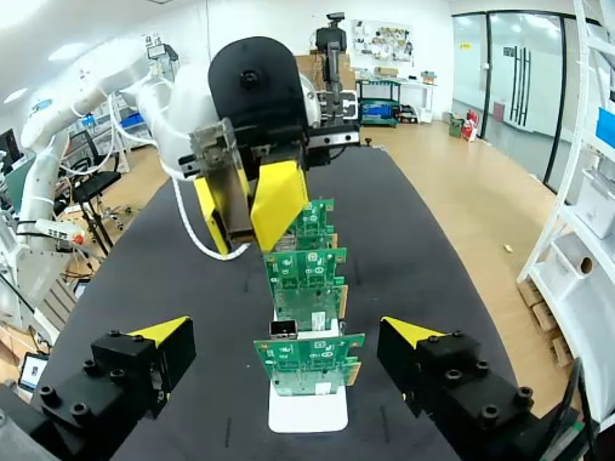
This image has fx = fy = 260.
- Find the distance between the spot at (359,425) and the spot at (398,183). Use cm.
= 52.3
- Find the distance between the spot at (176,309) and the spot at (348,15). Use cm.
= 416.7
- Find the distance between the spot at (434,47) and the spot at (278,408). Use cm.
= 477.6
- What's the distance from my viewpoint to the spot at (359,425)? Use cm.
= 19.9
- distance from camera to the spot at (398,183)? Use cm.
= 58.7
